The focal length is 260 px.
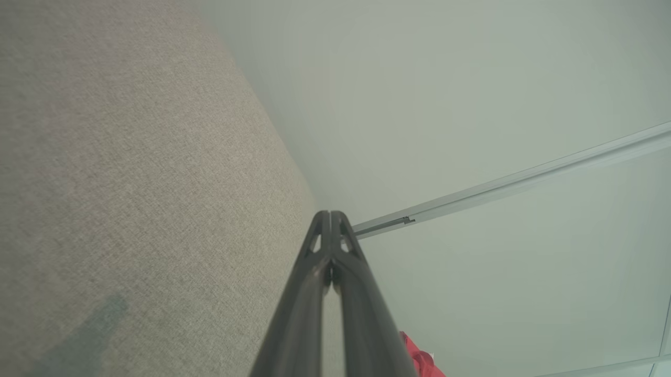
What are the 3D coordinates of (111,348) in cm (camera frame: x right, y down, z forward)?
(-11.5, 8.6, 12.8)

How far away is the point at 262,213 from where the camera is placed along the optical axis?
0.274 m

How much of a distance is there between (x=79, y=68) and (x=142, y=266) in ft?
0.435

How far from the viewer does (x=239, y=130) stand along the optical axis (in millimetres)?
292

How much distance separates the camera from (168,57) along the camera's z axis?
231 millimetres

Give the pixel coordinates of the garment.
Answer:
(420, 361)

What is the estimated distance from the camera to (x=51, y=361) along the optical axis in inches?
4.22

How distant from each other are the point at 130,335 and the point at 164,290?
29 millimetres

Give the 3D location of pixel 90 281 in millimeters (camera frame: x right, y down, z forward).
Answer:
(-126, 51, 129)

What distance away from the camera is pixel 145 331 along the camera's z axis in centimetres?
14.4

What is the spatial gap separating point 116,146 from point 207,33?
21.9 centimetres

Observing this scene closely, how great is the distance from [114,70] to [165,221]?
11.4 centimetres

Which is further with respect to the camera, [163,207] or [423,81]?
[423,81]

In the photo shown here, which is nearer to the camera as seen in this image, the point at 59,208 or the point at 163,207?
the point at 59,208

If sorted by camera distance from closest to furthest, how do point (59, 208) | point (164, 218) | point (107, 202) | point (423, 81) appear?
point (59, 208)
point (107, 202)
point (164, 218)
point (423, 81)

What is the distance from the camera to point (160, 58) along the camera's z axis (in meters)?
0.222

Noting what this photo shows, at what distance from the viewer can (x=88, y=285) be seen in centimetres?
12.8

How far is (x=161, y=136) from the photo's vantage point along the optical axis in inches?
7.62
